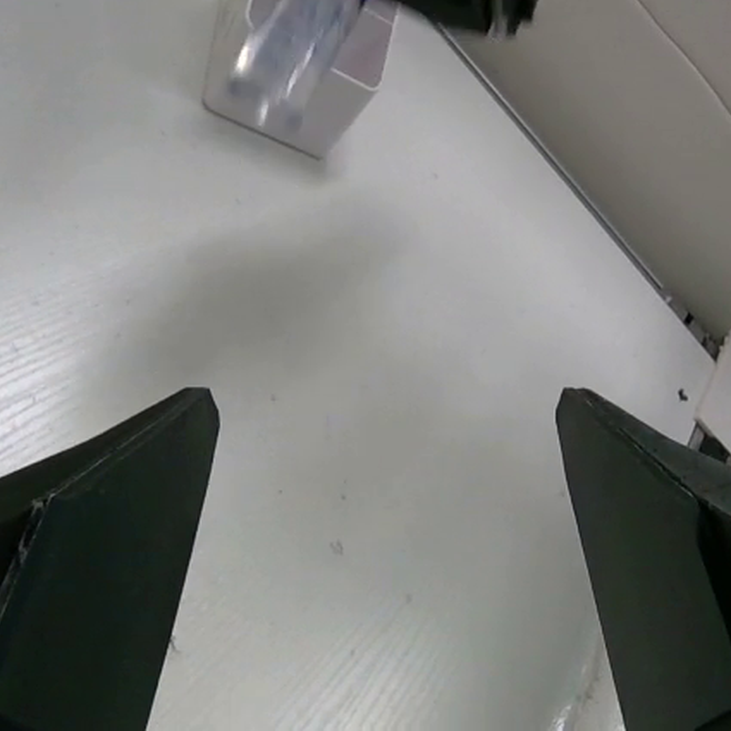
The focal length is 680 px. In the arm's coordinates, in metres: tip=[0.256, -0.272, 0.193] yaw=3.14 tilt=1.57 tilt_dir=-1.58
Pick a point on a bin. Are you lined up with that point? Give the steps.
Bin: at (350, 102)
Spot straight below the gripper: (148, 607)
Gap right in the picture ≈ 0.042 m
Gap up in the picture ≈ 0.309 m
Picture right, in the arm's axes = (cos(yaw), sin(yaw)) = (cos(3.14), sin(3.14)) = (-1.000, 0.002)
Picture up, in the arm's axes = (-sin(yaw), cos(yaw)) = (-0.002, -1.000)
Move = gap right × picture right + gap up × picture up = 0.042 × (-1.000, 0.002) + 0.309 × (-0.002, -1.000) = (-0.043, -0.309) m
New position = tip + move = (0.256, -0.272) + (-0.043, -0.309) = (0.213, -0.581) m
Length of the move = √((-0.043)² + (-0.309)²) = 0.312 m
Lined up (within 0.02 m)? 0.312 ≥ 0.02, so no
